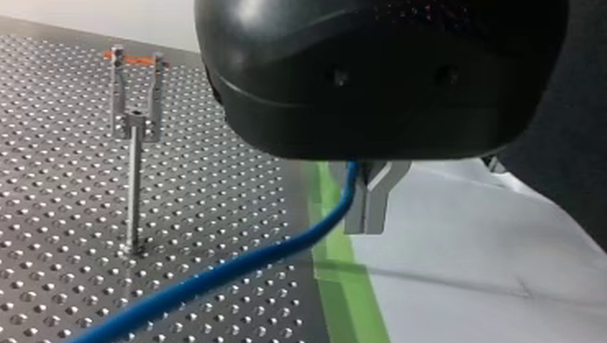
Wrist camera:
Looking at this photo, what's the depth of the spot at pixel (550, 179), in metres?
About 0.699 m
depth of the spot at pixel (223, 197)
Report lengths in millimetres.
About 496 mm
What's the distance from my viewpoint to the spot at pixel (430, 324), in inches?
About 16.4 in
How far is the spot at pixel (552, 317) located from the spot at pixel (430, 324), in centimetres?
About 13.9 cm
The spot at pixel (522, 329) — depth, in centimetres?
About 43.9 cm
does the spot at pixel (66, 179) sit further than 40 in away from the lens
No
